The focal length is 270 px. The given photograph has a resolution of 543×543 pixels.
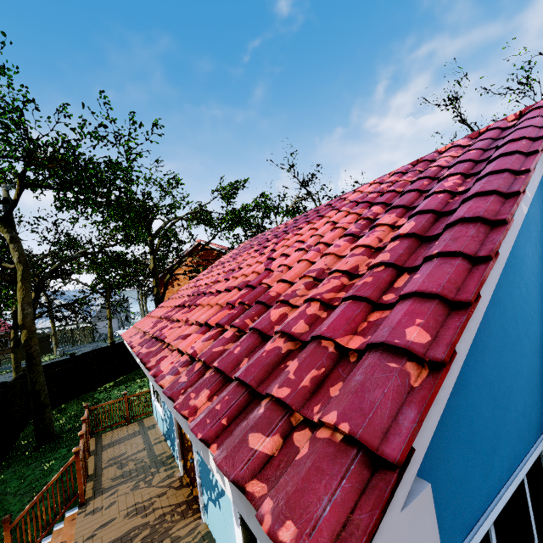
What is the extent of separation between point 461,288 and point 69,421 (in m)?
16.2

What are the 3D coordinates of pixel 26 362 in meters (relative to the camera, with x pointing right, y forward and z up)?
(-9.28, 10.30, -3.46)

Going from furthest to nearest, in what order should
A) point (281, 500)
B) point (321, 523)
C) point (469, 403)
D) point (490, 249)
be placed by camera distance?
1. point (469, 403)
2. point (490, 249)
3. point (281, 500)
4. point (321, 523)

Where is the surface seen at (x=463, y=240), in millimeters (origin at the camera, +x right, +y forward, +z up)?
(1467, 2072, 236)

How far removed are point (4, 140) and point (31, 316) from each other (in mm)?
6266

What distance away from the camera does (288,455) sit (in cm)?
148

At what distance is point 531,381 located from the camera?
2.78 meters

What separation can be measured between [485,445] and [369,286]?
1.51m

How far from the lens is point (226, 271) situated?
774 cm

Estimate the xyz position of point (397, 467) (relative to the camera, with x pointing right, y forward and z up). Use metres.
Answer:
(0.52, 1.12, -0.81)

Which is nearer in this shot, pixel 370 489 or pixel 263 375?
pixel 370 489

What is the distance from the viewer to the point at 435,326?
160 centimetres

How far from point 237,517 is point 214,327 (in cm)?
243

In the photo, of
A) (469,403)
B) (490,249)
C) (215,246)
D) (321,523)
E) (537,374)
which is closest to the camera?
(321,523)

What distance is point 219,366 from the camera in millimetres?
2668

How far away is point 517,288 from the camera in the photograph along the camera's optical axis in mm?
2865

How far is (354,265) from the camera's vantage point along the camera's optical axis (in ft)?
9.68

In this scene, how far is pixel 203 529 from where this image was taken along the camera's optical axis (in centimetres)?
470

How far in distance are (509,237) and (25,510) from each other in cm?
879

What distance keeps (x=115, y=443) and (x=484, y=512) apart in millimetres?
9315

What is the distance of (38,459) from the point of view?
9383 millimetres

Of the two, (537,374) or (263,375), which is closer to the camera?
(263,375)

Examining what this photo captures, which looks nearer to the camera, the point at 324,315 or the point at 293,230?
the point at 324,315
